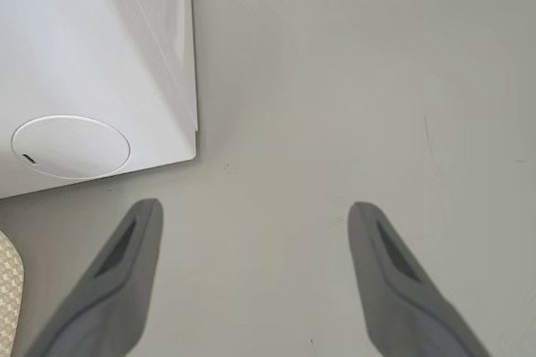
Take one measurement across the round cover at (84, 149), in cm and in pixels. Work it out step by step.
Actual span ~ 10.2 cm
Endpoints: (12, 149), (130, 149)
Span in pixels = 130 - 12 = 118 px
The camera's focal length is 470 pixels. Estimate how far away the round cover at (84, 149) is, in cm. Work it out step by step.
Distance from the camera = focal length * actual span / span in pixels = 470 * 10.2 / 118 = 40.6 cm
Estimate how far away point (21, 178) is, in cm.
45.8
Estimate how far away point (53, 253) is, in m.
0.46
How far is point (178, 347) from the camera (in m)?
0.38
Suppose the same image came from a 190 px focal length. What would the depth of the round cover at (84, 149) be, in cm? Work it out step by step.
Distance from the camera = focal length * actual span / span in pixels = 190 * 10.2 / 118 = 16.4 cm
